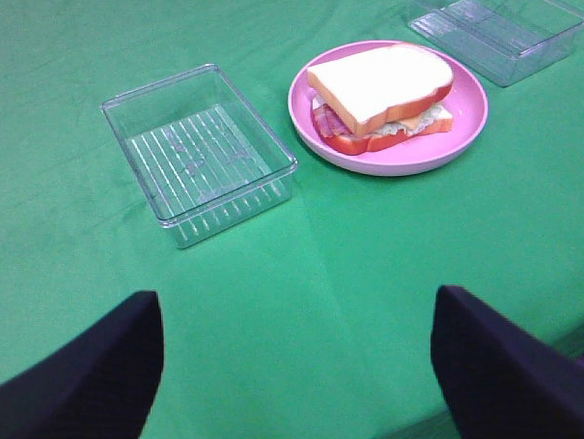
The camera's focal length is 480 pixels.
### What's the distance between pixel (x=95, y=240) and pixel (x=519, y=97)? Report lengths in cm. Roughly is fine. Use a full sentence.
Pixel (x=95, y=240) and pixel (x=519, y=97) sit about 48 cm from each other.

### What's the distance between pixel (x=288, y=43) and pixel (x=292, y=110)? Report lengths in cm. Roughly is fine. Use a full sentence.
Pixel (x=288, y=43) and pixel (x=292, y=110) sit about 18 cm from each other.

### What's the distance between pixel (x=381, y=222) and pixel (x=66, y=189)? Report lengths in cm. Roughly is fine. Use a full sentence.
Pixel (x=381, y=222) and pixel (x=66, y=189) sit about 32 cm from each other.

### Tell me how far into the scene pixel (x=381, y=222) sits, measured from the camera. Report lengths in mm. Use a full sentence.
The estimated depth of pixel (x=381, y=222) from the camera is 444 mm.

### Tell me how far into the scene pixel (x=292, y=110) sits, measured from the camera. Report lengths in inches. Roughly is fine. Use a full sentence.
From where the picture was taken, pixel (x=292, y=110) is about 20 in away.

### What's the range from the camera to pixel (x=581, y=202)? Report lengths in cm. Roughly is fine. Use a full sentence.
The camera is separated from pixel (x=581, y=202) by 45 cm.

